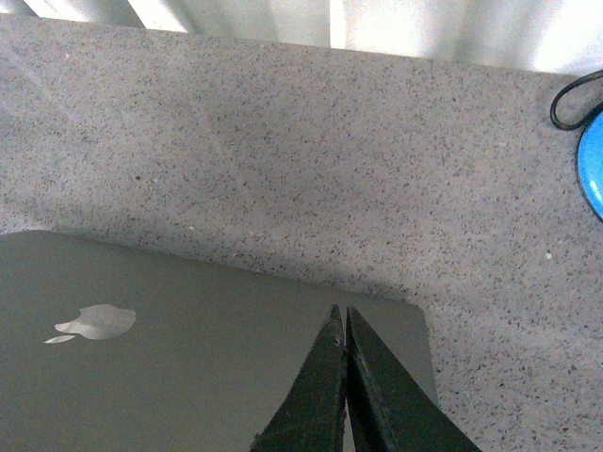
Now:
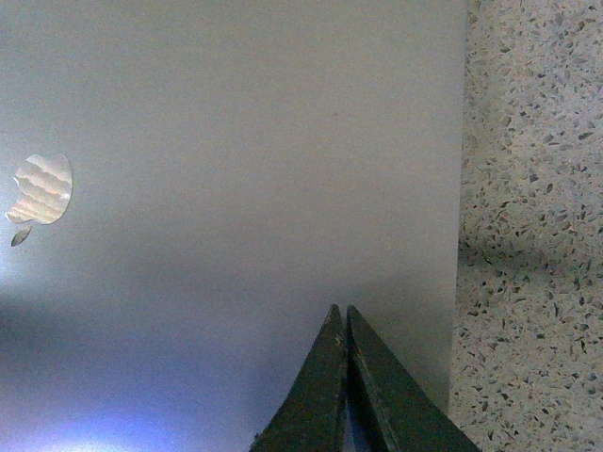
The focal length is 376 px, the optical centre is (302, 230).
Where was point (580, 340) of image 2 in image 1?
out of view
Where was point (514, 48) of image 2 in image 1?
[443, 372]
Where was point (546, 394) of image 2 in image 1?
out of view
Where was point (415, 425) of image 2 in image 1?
on the gripper
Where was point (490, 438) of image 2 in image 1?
out of view
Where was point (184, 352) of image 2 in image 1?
out of view
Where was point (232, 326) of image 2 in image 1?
out of view
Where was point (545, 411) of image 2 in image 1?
out of view
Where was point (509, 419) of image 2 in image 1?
out of view
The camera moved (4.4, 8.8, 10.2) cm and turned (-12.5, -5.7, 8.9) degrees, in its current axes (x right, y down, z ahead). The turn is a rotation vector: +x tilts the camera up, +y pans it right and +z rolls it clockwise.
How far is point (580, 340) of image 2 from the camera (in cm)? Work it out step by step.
Same point in image 1: out of view, so can't triangulate
Estimated depth ≈ 12.2 cm
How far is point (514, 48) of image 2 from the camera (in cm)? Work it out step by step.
Same point in image 1: (443, 372)
Lens distortion: small
Without the rotation = (443, 372) rotated by (12.5, 5.7, -8.9) degrees = (493, 263)
Shift in y = 263 − 48 = 215 px
Pixels from centre = 263 − 230 = 33 px
Depth = (focal length × move down − pixels from centre × move ahead) / shift = (376 × 8.8 − 33 × 10.2) / 215 = (3308.8 − 336.6) / 215 = 2972.2 / 215 = 13.8 cm
